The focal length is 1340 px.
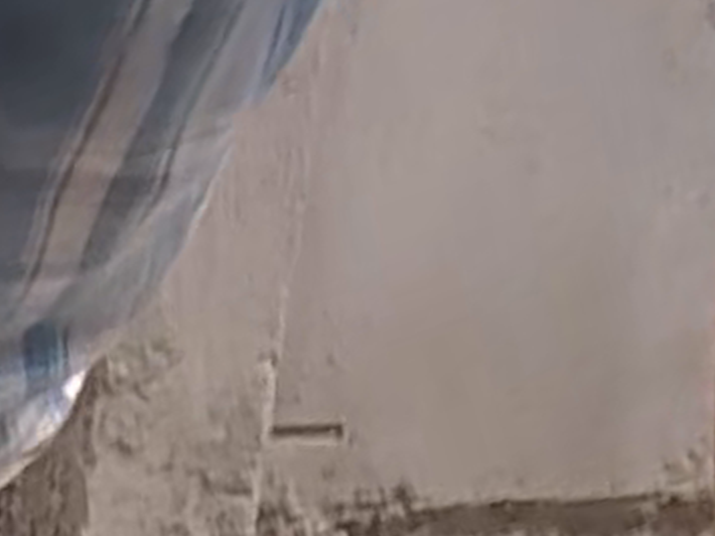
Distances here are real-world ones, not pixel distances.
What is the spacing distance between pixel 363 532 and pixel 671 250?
398mm

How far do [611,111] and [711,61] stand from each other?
0.404 ft

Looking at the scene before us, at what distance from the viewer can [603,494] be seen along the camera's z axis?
1391 millimetres

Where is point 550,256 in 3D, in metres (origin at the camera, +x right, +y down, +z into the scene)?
(0.165, -0.010, 1.221)

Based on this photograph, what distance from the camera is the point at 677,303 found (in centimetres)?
123.1

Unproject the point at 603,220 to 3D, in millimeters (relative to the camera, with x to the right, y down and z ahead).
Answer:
(204, -40, 1192)

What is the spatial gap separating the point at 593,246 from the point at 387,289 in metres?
0.180

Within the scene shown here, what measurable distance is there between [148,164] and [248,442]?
0.613m

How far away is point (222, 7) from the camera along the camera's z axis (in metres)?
0.207

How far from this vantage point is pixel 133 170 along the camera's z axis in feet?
0.750

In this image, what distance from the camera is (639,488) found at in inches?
55.63

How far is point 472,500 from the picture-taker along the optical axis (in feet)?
4.436

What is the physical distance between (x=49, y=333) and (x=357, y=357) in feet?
3.137

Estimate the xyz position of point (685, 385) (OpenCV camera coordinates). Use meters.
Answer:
(0.298, 0.109, 1.311)

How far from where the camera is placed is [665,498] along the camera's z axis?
1.439 m

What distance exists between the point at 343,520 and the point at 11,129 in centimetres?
114.2

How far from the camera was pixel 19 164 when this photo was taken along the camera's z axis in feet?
0.715

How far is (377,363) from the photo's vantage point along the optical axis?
122.6 centimetres
